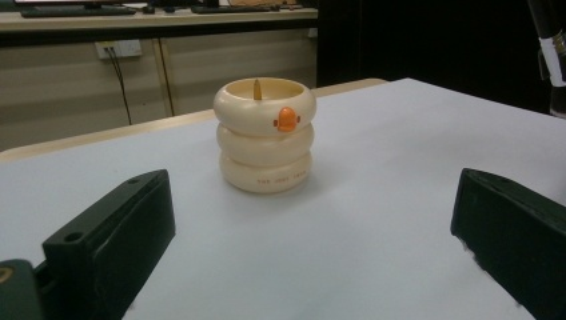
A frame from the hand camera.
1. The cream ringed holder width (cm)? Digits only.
9.6
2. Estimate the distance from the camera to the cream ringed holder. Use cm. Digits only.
26.1
